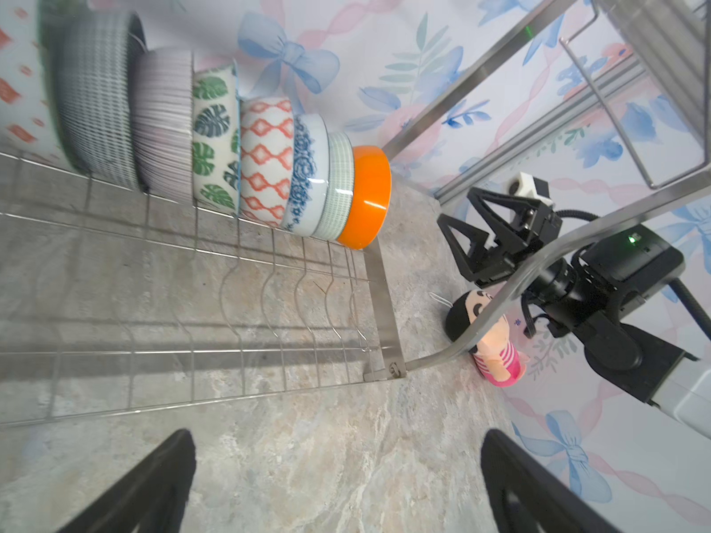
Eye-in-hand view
Q1. Need depth of pixel (93,45) from the camera. Use a full sentence.
A1. Measured from the camera, pixel (93,45) is 16.3 cm away.

Q2. Camera-to-pixel (190,306) range? Use a full sentence.
A2. From the lens, pixel (190,306) is about 27.2 cm away.

Q3. Verify: pixel (7,34) has smaller depth from the camera than pixel (669,392). (Y/N)
A3. Y

Q4. Is pixel (253,147) more than 50 cm from where the picture was taken? (Y/N)
A4. N

Q5. What's the camera depth reading for pixel (476,113)? Use a full sentence.
A5. Along the camera's viewing axis, pixel (476,113) is 60.0 cm out.

